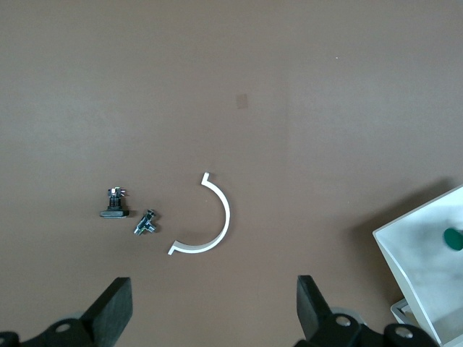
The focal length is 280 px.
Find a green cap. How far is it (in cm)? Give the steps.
Location: (452, 236)
Endpoints: (453, 228), (453, 249)
Apparent span = 249 - 228 = 21 px
Physical span ~ 4.4 cm
Distance from the camera = focal length * physical span / apparent span = 280 * 4.4 / 21 = 58.7 cm
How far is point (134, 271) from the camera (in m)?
0.62
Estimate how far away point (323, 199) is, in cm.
60.3
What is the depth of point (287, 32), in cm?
56.6
